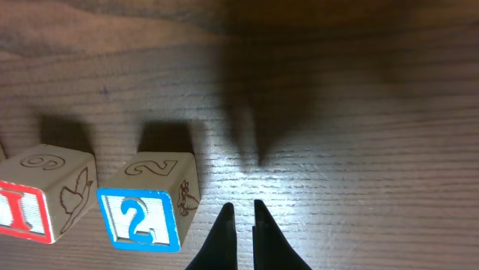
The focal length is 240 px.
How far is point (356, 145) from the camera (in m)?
0.10
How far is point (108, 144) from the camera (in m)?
0.12
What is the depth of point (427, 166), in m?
0.10
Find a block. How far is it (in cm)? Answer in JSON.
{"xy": [49, 184], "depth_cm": 9.6}
